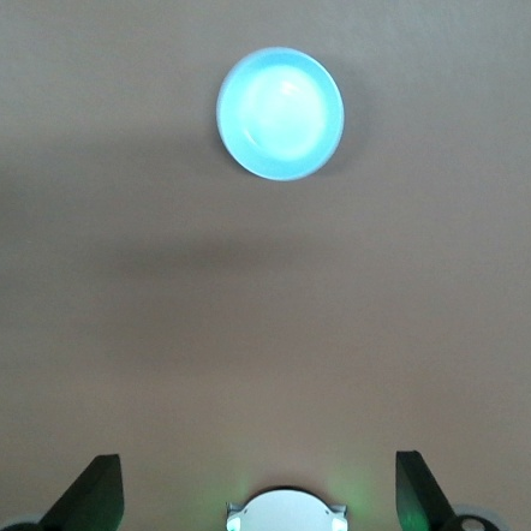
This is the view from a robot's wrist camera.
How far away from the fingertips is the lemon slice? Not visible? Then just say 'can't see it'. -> can't see it
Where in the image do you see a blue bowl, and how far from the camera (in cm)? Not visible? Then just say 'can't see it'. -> (280, 113), 47.8 cm
